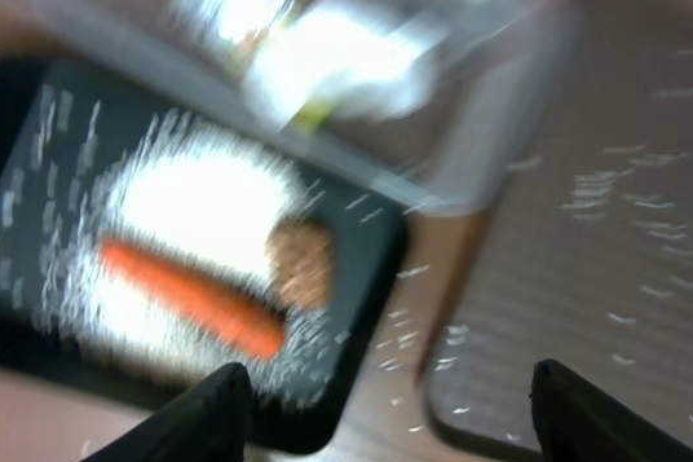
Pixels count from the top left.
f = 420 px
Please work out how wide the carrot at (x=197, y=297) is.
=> 3.0 centimeters.
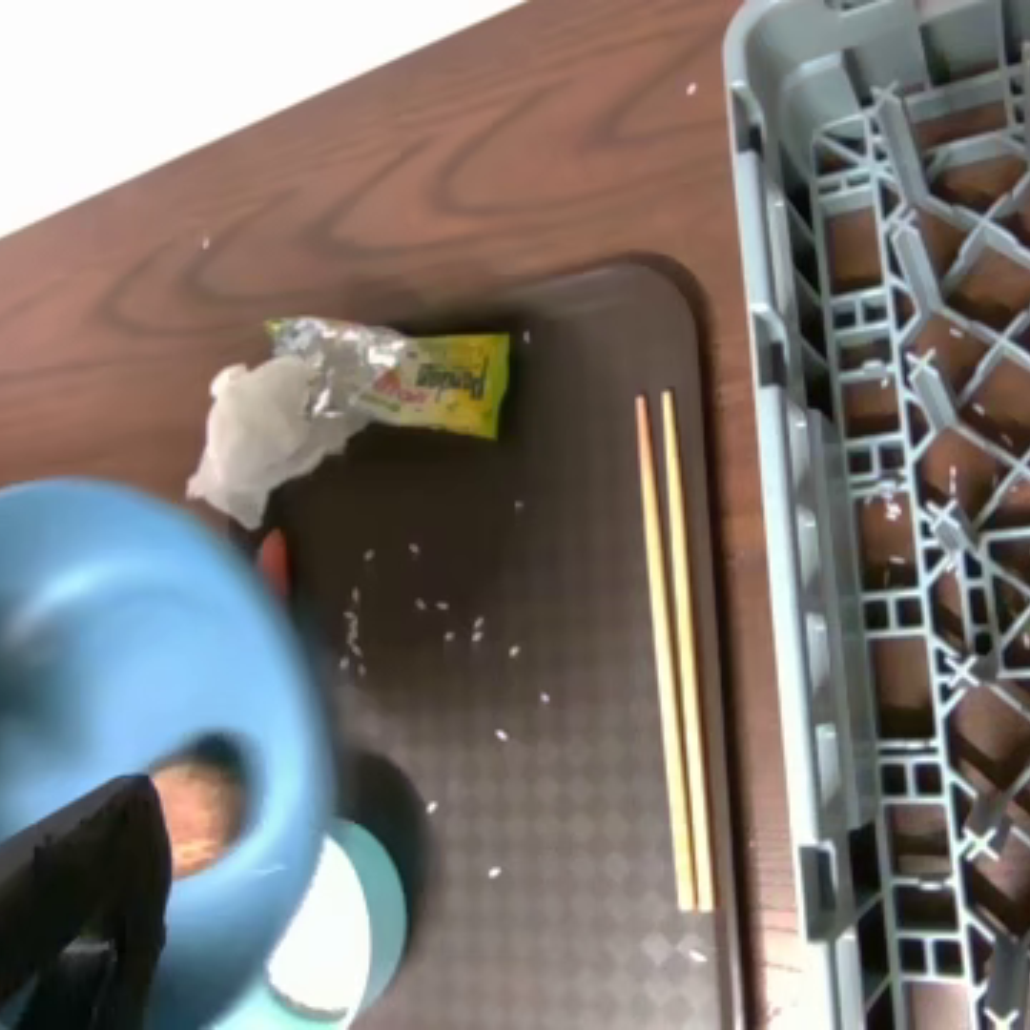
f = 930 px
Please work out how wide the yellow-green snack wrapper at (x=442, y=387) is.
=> 5.0 centimeters.
